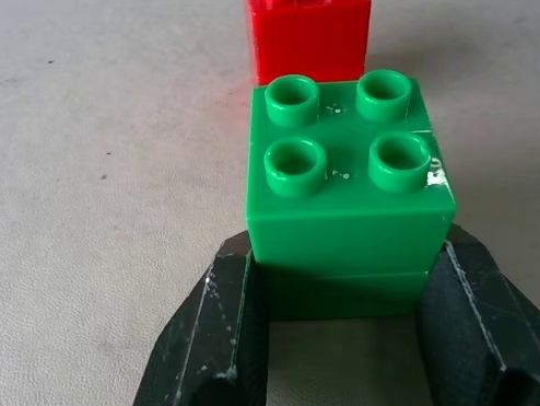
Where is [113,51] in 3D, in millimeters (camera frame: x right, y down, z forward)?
(-65, -63, 185)

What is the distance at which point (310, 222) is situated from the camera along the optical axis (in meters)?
0.068

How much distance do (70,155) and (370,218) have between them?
0.357 ft

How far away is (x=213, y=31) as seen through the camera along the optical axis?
19.1cm

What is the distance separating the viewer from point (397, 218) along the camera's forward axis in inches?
2.63

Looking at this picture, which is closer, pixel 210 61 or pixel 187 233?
pixel 187 233

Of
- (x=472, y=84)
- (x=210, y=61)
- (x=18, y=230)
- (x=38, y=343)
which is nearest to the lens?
(x=38, y=343)

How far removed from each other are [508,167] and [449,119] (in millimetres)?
26

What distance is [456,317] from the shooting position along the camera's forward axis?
7.0 cm

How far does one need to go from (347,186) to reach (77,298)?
0.071m

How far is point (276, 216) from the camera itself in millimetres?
68

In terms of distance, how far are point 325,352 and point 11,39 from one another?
0.200 metres

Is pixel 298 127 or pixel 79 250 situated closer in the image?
pixel 298 127

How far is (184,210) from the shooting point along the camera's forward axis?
0.390 feet

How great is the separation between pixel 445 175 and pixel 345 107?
0.025m

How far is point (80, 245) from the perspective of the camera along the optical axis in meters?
0.114

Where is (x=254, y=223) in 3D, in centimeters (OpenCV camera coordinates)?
(-0.2, 0.3, 7.0)

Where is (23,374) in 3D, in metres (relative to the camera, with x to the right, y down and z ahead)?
(-0.052, 0.036, 0.092)

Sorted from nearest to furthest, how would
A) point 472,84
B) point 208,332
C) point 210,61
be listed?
point 208,332 < point 472,84 < point 210,61

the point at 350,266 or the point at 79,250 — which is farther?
the point at 79,250

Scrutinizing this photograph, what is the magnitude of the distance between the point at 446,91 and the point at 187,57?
10.2cm

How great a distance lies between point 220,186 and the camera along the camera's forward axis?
0.124 metres

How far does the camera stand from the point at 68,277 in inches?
4.24
